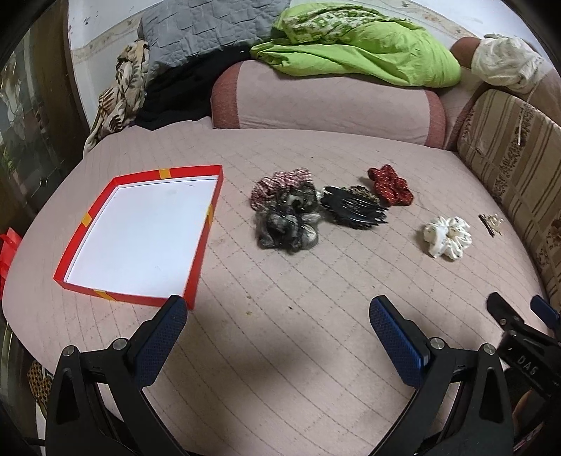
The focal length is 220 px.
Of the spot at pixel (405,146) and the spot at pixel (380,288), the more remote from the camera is the spot at pixel (405,146).
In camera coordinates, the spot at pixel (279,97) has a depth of 537 mm.
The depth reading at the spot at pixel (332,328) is 213 mm.
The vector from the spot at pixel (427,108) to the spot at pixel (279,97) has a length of 499 mm.
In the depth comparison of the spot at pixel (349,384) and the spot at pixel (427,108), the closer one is the spot at pixel (349,384).
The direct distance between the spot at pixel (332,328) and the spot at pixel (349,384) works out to 66 mm.
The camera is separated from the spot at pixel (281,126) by 595 mm.
